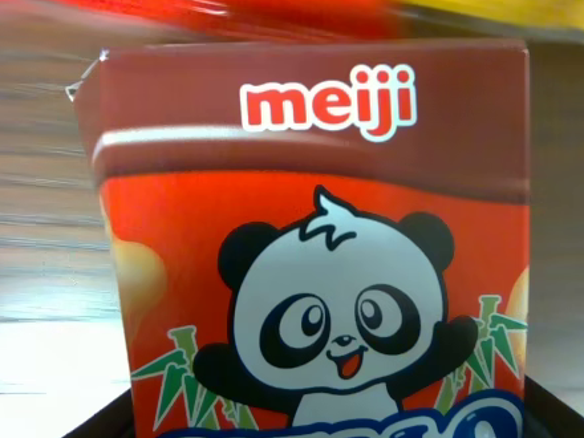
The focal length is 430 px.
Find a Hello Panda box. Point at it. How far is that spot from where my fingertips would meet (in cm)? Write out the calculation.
Where the fingertips would meet: at (328, 388), depth ≈ 9.5 cm
Hello Panda box: at (311, 167), depth ≈ 5.9 cm
Forward = object depth - fingertip depth = 5.9 - 9.5 = -3.6 cm
Right of the fingertips ≈ -0.2 cm
Down from the fingertips ≈ -4.3 cm
Total distance = sqrt(forward^2 + right^2 + down^2) = sqrt((-3.6)^2 + (-0.2)^2 + (-4.3)^2) = 5.6 cm
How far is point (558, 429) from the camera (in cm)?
6.3
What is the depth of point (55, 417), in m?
0.103
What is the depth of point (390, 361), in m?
0.062
